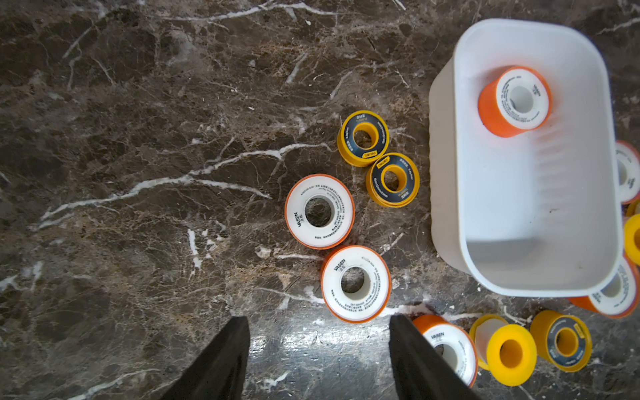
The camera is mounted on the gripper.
Question: If this photo were flipped horizontally, left to right, would the white-and-orange spool seen at (441, 332) be on the left or right side of the white spool seen at (316, 186)?
Options: left | right
Answer: left

Question: If a robot misplaced the yellow dark-centred spool seen at (561, 334) onto the white-and-orange spool seen at (441, 332)'s location, which direction in the image fixes it, left or right?
Options: right | left
Answer: right

Question: Suppose an object were set at the exact midpoint of the yellow dark-centred spool seen at (561, 334) and the white spool seen at (316, 186). Would it show up right of the yellow dark-centred spool seen at (561, 334) in the image?
Options: yes | no
Answer: no

